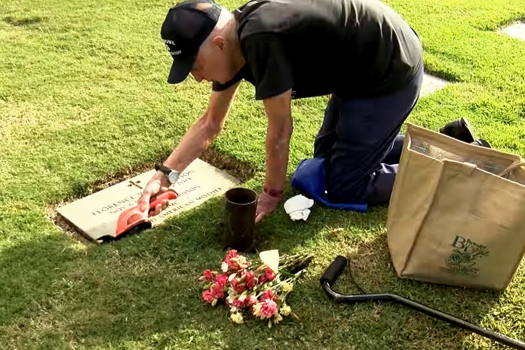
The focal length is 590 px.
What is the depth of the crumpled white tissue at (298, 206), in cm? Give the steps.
Edges: (283, 204), (313, 204)
Real size across the line of sight ≈ 13.7 cm
Size in pixels = 313 − 283 = 30 px
Depth = focal length × real size / size in pixels = 590 × 13.7 / 30 = 269.4 cm
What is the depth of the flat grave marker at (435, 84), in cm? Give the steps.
Edges: (421, 83), (449, 83)
Real size across the line of sight ≈ 19.3 cm
Size in pixels = 449 − 421 = 28 px
Depth = focal length × real size / size in pixels = 590 × 19.3 / 28 = 406.7 cm
